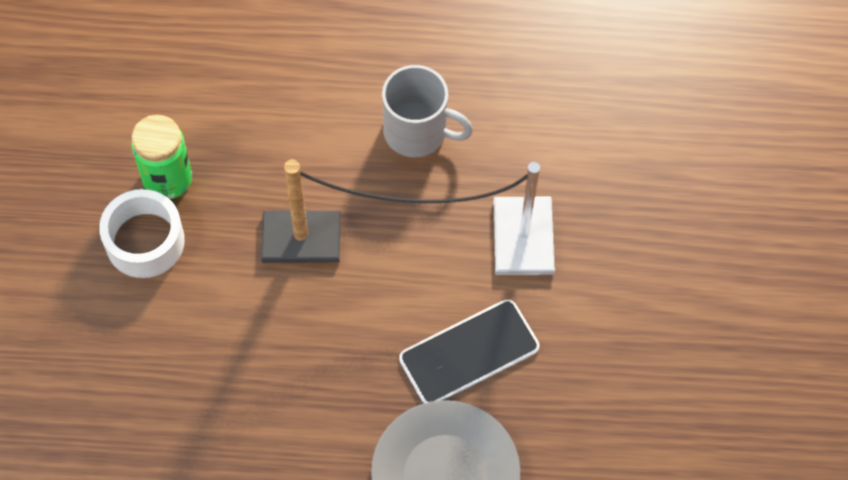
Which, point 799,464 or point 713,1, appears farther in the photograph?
point 713,1

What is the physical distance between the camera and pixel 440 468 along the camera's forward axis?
1969 mm

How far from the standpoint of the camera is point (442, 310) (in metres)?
2.054

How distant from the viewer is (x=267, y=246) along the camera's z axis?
2.070 meters

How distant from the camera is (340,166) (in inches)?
83.96

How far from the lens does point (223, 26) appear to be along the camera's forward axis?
221.4 centimetres

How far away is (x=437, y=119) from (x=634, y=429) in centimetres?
43.7

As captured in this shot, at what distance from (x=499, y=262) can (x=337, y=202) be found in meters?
0.215

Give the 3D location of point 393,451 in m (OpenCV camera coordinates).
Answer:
(-0.035, 0.242, 1.968)

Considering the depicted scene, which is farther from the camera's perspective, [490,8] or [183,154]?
[490,8]

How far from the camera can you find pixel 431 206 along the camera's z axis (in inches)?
83.11

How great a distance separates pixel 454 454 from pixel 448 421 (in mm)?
39

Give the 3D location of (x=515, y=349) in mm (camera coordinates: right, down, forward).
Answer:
(108, 129, 2026)

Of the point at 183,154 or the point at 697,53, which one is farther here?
the point at 697,53

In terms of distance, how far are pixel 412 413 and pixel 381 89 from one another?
0.440 meters

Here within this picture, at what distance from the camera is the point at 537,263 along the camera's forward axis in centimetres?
206.5

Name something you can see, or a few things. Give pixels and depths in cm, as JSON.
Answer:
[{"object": "phone", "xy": [469, 352], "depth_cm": 202.4}, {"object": "mug", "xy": [418, 112], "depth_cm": 216.1}]

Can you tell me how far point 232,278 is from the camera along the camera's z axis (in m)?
2.069
